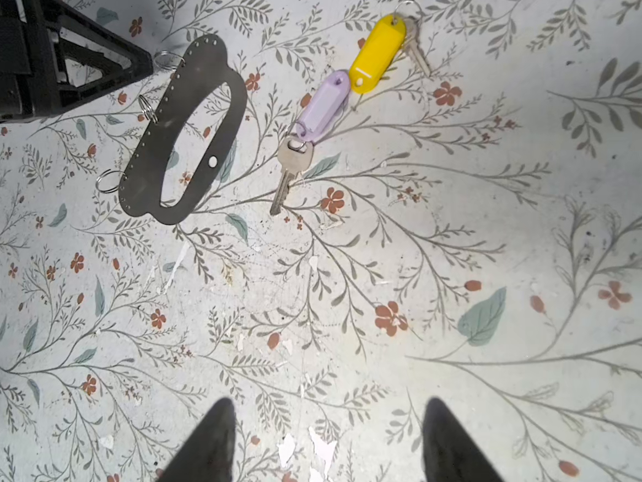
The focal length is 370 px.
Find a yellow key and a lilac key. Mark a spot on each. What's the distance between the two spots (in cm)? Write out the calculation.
Yellow key: at (379, 49), depth: about 22.9 cm
Lilac key: at (317, 116), depth: about 24.3 cm
Offset across the image: about 5.3 cm
Depth offset = 24.3 - 22.9 = 1.4 cm
Distance = sqrt(offset across the image^2 + depth offset^2) = sqrt(5.3^2 + 1.4^2) = 5.5 cm
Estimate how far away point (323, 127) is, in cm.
24.1
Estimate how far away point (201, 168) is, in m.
0.282
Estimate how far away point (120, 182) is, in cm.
31.4
